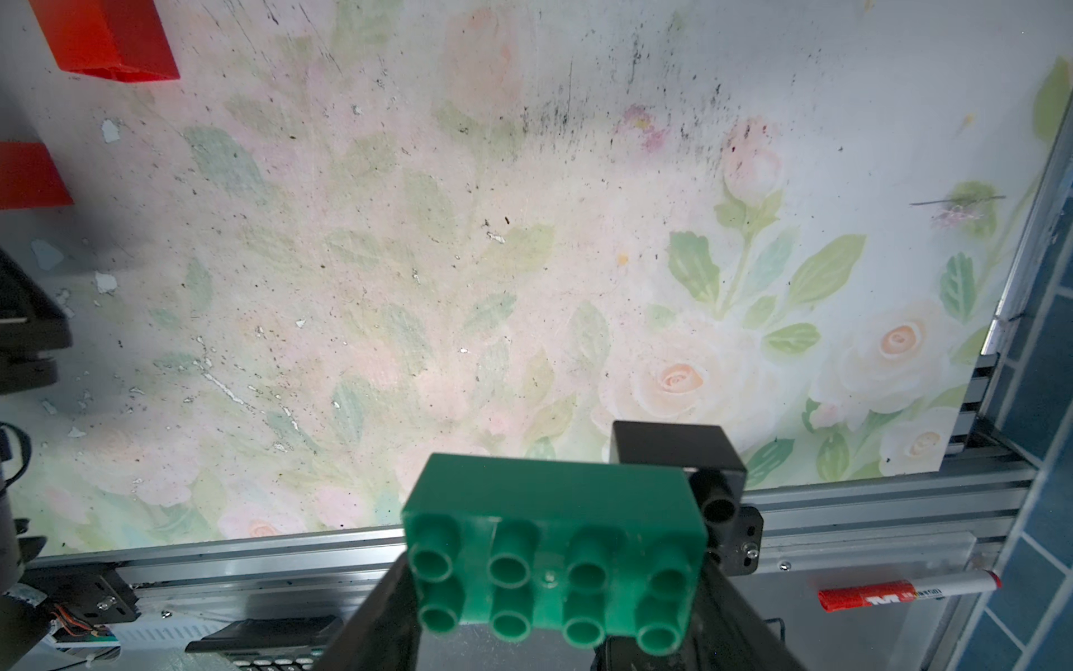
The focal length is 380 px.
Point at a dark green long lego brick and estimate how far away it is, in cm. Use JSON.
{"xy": [560, 546], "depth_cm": 7.8}
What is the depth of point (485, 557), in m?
0.08
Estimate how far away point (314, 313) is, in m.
0.26
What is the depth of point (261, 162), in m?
0.23
